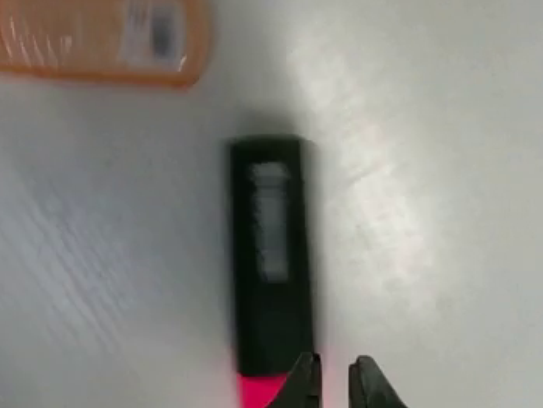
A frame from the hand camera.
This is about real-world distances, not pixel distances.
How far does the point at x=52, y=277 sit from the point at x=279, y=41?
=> 9.9 centimetres
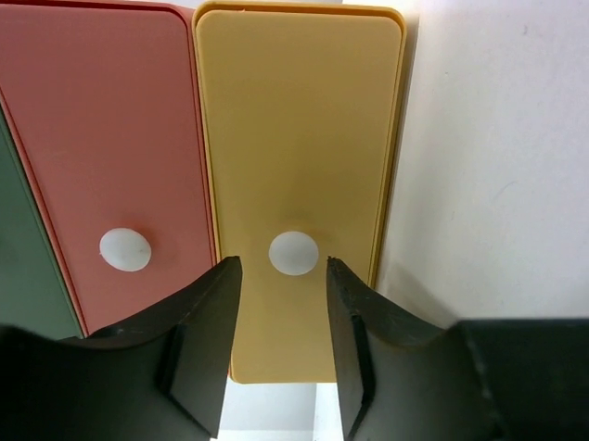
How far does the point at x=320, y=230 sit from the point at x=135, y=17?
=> 10.0 centimetres
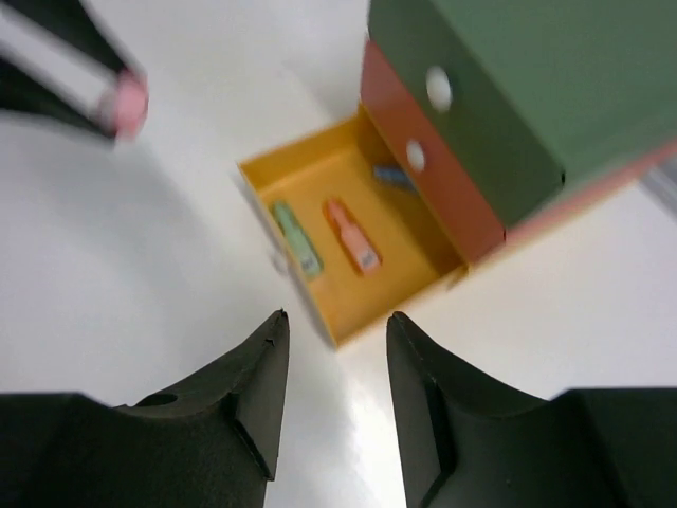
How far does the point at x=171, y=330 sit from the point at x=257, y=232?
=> 12.1 centimetres
